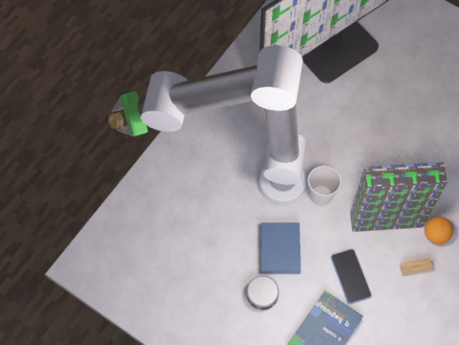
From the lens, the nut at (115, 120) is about 2.16 meters away.
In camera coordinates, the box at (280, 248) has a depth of 2.25 meters.
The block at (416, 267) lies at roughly 2.22 meters from the camera.
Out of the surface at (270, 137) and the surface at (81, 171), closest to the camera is the surface at (270, 137).
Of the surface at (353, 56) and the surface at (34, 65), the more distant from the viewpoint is the surface at (34, 65).
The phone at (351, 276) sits 2.23 meters from the camera.
